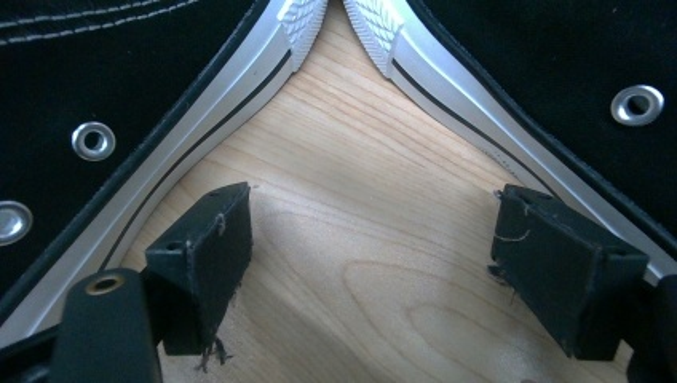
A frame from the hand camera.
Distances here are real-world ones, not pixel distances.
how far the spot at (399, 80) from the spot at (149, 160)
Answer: 3.5 inches
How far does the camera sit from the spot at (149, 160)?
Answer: 3.5 inches
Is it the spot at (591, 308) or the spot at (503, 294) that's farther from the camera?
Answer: the spot at (503, 294)
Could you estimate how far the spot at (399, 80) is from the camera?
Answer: 5.1 inches
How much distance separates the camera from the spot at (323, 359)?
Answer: 3.6 inches
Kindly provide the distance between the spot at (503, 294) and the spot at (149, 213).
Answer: 4.3 inches
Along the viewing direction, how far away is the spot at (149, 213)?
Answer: 4.2 inches
